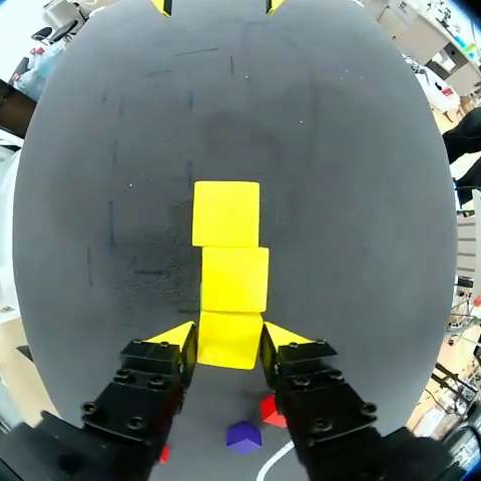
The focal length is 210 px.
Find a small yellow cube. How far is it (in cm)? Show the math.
Pixel: (232, 273)
Endpoints: (201, 280), (267, 280)
Apparent span = 267 − 201 = 66 px
Real span ≈ 3.0 cm
Distance from the camera = focal length × real span / apparent span = 210 × 3.0 / 66 = 9.5 cm
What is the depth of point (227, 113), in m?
0.183
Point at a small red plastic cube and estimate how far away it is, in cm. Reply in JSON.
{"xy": [271, 415], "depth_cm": 15.8}
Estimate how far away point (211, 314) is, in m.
0.096
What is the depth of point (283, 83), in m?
0.179
